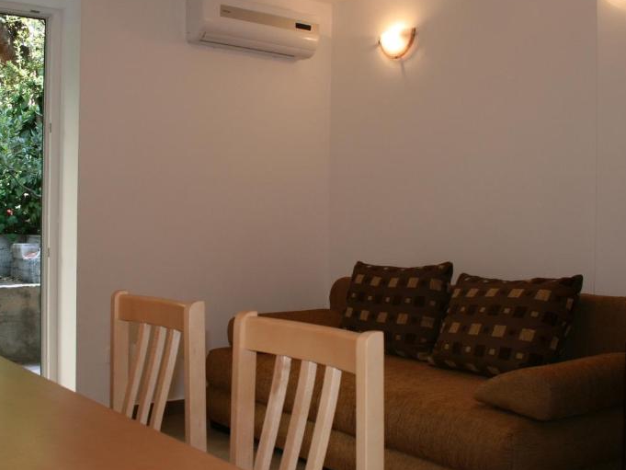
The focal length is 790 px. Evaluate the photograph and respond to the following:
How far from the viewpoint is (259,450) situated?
1428mm

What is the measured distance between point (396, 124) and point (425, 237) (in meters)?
0.70

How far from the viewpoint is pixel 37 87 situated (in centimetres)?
437

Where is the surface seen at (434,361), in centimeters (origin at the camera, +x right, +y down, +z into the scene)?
(55, 57, 360)

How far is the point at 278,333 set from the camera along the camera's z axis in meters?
1.45

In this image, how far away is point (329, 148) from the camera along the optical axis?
17.0 feet

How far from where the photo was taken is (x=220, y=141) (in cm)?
470

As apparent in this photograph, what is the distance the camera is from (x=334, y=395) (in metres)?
1.30

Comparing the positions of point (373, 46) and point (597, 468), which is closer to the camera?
point (597, 468)

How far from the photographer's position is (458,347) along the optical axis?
3471 mm

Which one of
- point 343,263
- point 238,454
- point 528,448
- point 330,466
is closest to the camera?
point 238,454

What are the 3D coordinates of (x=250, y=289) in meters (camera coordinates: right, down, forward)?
(-0.38, 0.33, 4.85)

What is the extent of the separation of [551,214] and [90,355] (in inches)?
98.4

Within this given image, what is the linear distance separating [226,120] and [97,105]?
793 millimetres

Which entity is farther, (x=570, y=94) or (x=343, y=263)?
(x=343, y=263)

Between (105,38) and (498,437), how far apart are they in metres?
2.95

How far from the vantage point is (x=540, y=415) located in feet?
8.67

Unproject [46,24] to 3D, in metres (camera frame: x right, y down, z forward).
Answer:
(-1.49, -1.17, 4.39)

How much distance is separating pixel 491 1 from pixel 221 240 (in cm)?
201

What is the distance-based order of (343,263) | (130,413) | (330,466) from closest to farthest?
(130,413) → (330,466) → (343,263)

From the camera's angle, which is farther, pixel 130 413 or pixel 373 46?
pixel 373 46

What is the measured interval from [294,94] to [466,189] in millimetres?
1373

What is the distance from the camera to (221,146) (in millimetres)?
4703
